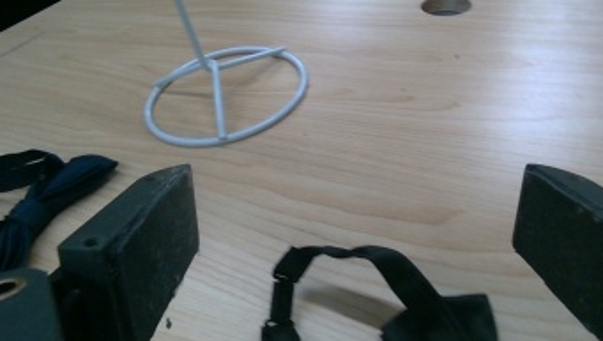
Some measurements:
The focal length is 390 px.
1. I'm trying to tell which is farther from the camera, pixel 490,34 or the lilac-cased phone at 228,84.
I don't see a lilac-cased phone.
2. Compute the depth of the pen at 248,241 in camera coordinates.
No pen in view, so I can't say.
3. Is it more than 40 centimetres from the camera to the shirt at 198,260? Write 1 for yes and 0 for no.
No shirt in view, so I can't say.
4. Would you say the table at 497,129 lies more than 56 centimetres from where the camera is? Write 1 for yes and 0 for no.
0
